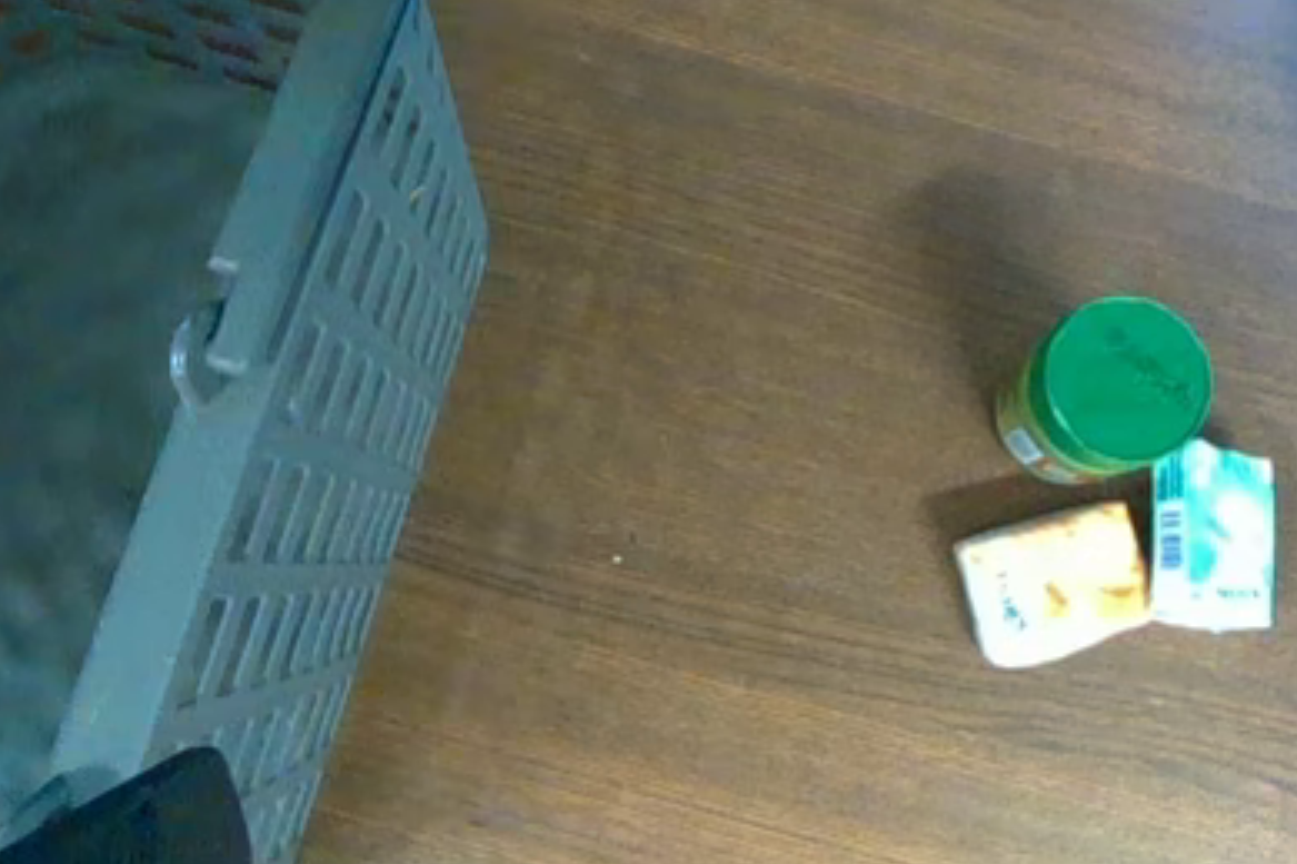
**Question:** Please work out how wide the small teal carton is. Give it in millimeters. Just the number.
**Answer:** 52

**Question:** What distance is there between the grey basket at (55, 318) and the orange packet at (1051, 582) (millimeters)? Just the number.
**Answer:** 453

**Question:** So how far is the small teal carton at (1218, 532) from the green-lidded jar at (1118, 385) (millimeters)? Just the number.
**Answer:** 88

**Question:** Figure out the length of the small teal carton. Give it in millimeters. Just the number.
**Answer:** 79

